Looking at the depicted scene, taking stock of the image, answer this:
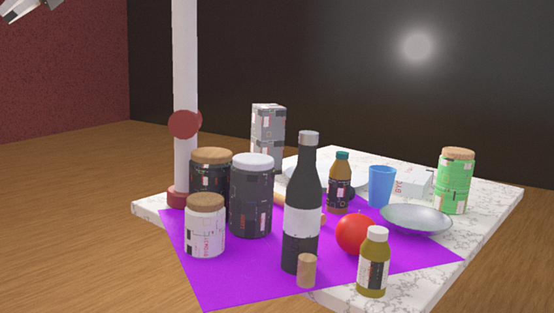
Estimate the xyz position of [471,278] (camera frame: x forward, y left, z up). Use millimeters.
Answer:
(1964, -868, -547)

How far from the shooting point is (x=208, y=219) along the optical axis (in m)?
0.72

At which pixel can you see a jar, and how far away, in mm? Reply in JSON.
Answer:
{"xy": [453, 180], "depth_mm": 989}

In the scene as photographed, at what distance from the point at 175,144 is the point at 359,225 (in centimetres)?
42.1

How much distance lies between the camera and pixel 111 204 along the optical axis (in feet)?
8.33

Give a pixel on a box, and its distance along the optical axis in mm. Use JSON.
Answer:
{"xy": [412, 182], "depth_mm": 1111}

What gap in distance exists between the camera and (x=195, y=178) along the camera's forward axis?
847 mm

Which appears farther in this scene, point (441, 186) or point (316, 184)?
point (441, 186)

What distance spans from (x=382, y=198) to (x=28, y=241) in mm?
1770

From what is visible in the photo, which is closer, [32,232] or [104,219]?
[32,232]

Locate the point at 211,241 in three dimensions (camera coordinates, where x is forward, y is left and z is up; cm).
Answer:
(73.3, 10.9, -14.2)

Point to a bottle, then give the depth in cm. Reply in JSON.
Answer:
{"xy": [374, 263], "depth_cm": 64.8}

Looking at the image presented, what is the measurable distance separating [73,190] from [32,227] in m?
0.55

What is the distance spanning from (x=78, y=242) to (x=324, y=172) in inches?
54.80

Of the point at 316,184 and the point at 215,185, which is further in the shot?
the point at 215,185

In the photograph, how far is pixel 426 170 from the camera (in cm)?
122.4

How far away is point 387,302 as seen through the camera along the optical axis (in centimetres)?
65.6

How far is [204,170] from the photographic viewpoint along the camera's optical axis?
0.83 meters

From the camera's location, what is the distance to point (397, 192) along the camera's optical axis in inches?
44.31

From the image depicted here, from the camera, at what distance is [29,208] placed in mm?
2416
